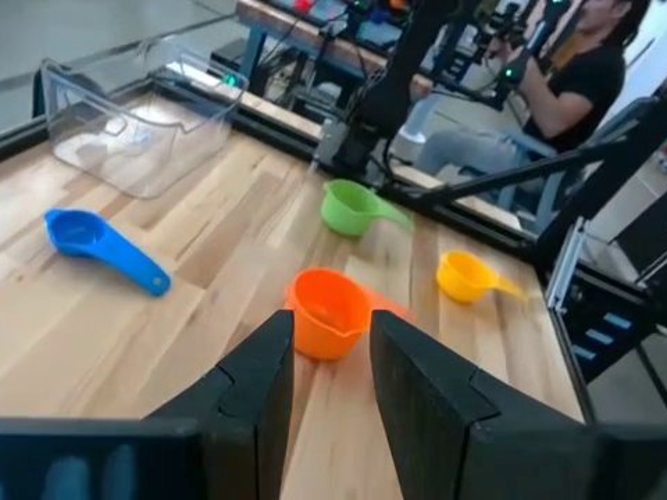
Measured from the camera, the point at x=124, y=57 is 280 cm away.
The depth of the point at x=114, y=353 is 36 cm.
The z-distance from the camera to the point at x=502, y=374 is 54 cm.
Relative to the camera, the point at x=284, y=211 sits at a depth of 62 cm.
The straight-line distance between the point at x=349, y=42 and the point at x=6, y=88 is 169 cm.
The point at x=502, y=374 and the point at x=114, y=353 are 43 cm apart.
